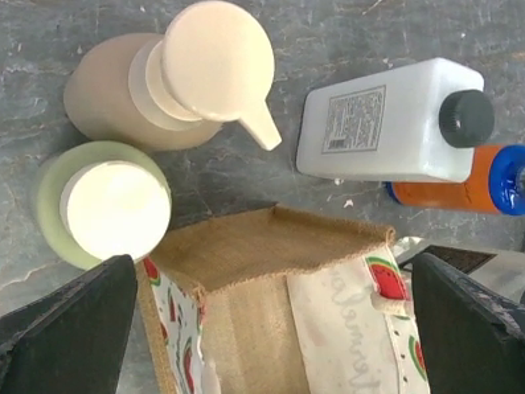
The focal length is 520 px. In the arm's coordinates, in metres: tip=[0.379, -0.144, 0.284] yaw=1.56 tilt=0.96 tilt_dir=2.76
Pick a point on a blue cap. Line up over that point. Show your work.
Blue cap: at (504, 175)
Where the gripper would land: (164, 235)
Error right in the picture ~ 0.267 m
Error up in the picture ~ 0.033 m
Picture right, in the arm's axes = (cos(yaw), sin(yaw)) = (cos(1.56), sin(1.56)) = (0.011, 1.000)
Picture up, in the arm's axes = (-sin(yaw), cos(yaw)) = (-1.000, 0.011)
Move = error right * picture right + error up * picture up = 0.267 * (0.011, 1.000) + 0.033 * (-1.000, 0.011) = (-0.030, 0.267) m
Target = tip + move = (0.379, -0.144) + (-0.030, 0.267) = (0.349, 0.123) m
Distance to move = sqrt((-0.030)**2 + 0.267**2) = 0.269 m
Lined up before the move (within 0.02 m)? 0.269 >= 0.02, so no
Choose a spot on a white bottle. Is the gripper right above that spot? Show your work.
White bottle: at (413, 122)
Where the gripper would land: (164, 235)
Error right in the picture ~ 0.159 m
Error up in the picture ~ 0.064 m
Picture right, in the arm's axes = (cos(yaw), sin(yaw)) = (cos(1.56), sin(1.56)) = (0.011, 1.000)
Picture up, in the arm's axes = (-sin(yaw), cos(yaw)) = (-1.000, 0.011)
Move = error right * picture right + error up * picture up = 0.159 * (0.011, 1.000) + 0.064 * (-1.000, 0.011) = (-0.062, 0.160) m
Target = tip + move = (0.379, -0.144) + (-0.062, 0.160) = (0.317, 0.016) m
Distance to move = sqrt((-0.062)**2 + 0.160**2) = 0.172 m
Lined up (within 0.02 m)? 0.172 >= 0.02, so no
